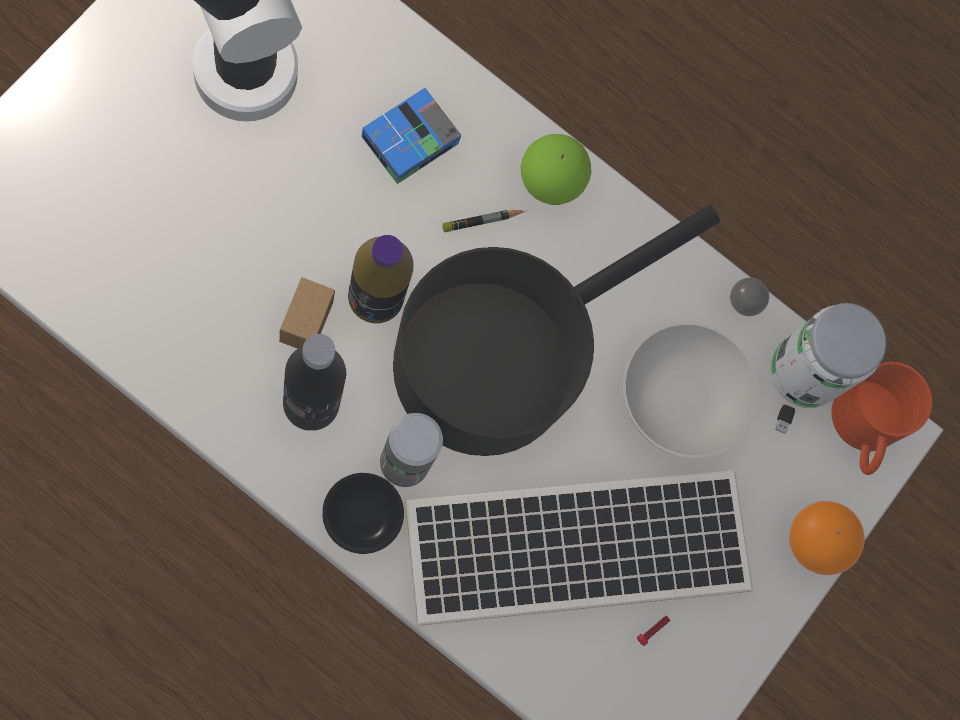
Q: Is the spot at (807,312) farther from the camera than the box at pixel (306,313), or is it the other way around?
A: the spot at (807,312)
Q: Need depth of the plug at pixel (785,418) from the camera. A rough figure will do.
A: about 179 centimetres
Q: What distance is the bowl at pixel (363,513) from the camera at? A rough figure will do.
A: about 171 centimetres
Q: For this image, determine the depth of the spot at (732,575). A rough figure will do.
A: about 173 centimetres
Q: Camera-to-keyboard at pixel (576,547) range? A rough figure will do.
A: about 172 centimetres
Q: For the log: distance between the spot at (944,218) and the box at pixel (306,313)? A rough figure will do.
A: about 156 centimetres
